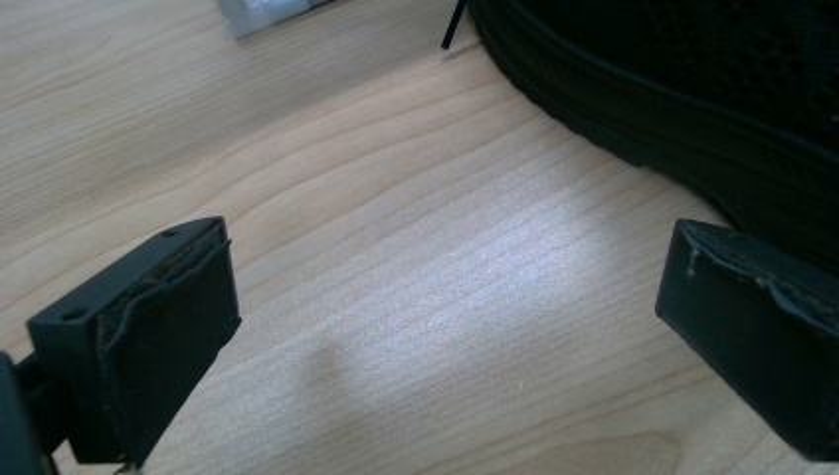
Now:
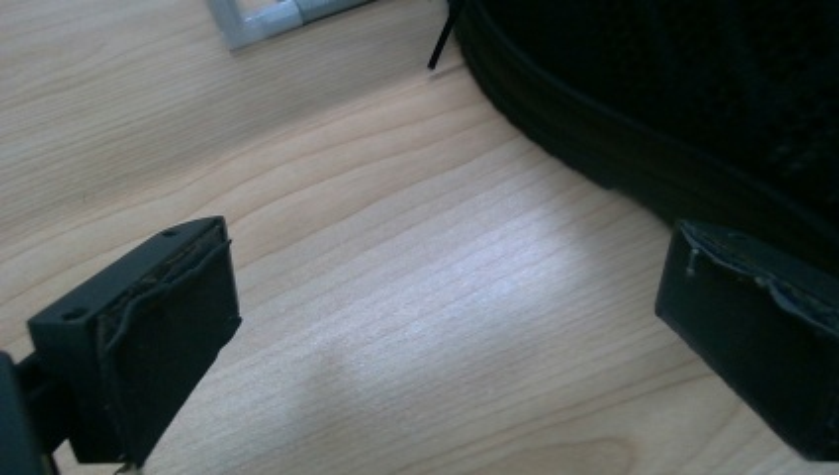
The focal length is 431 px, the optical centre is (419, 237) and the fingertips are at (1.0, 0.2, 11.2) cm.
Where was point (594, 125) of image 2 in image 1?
[625, 96]
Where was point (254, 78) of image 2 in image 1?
[261, 65]
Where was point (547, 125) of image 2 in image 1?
[571, 100]
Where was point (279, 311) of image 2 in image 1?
[294, 304]
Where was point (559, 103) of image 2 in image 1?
[585, 75]
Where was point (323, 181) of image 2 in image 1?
[336, 167]
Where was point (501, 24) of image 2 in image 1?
out of view
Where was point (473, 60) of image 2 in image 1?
[489, 37]
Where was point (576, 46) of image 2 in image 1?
[604, 10]
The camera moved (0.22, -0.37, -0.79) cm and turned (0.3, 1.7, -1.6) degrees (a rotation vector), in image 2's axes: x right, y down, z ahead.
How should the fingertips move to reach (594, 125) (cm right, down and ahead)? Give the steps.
Match in image 1: (625, 96)
Lens distortion: small
Without the rotation = (625, 96) rotated by (-0.3, -1.7, 1.6) degrees = (613, 106)
Shift in x = 613 - 594 = 19 px
Pixels from centre = 613 - 419 = 194 px
Depth = (focal length * move right - pixels from centre * move ahead) / shift = (431 * 0.22 - 194 * (-0.79)) / 19 = (94.82 - (-153.26)) / 19 = 248.08 / 19 = 13.1 cm
Right of the camera = (x - centre x) * depth / focal length = (594 - 419) * 13.1 / 431 = 5.3 cm
Down from the camera = (y - centre y) * depth / focal length = (125 - 237) * 13.1 / 431 = -3.4 cm
Offset = (right, down, depth) - fingertips = (5.3, -3.4, 13.1) - (1.0, 0.2, 11.2) = (4.3, -3.6, 1.9) cm
Is that point where the fingertips would close? no
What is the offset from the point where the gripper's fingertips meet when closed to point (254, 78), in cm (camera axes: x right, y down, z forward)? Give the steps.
Match in image 1: (261, 65)
Lens distortion: small
Without the rotation = (261, 65) rotated by (-0.3, -1.7, 1.6) degrees = (252, 61)
Shift in y = 61 - 78 = -17 px
Pixels from centre = 61 - 237 = -176 px
Depth = (focal length * move down - pixels from centre * move ahead) / shift = (431 * (-0.37) - (-176) * (-0.79)) / (-17) = (-159.47 - 139.04) / (-17) = -298.51 / (-17) = 17.6 cm
Right of the camera = (x - centre x) * depth / focal length = (254 - 419) * 17.6 / 431 = -6.7 cm
Down from the camera = (y - centre y) * depth / focal length = (78 - 237) * 17.6 / 431 = -6.5 cm
Offset = (right, down, depth) - fingertips = (-6.7, -6.5, 17.6) - (1.0, 0.2, 11.2) = (-7.7, -6.7, 6.4) cm
Is that point where the fingertips would close? no
